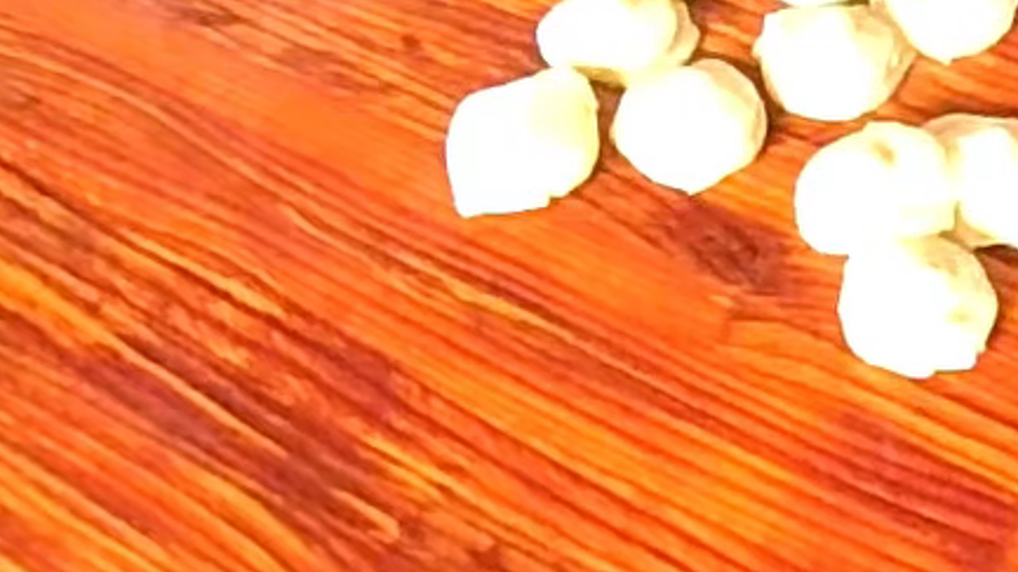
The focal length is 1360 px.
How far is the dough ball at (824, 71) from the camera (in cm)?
78.6
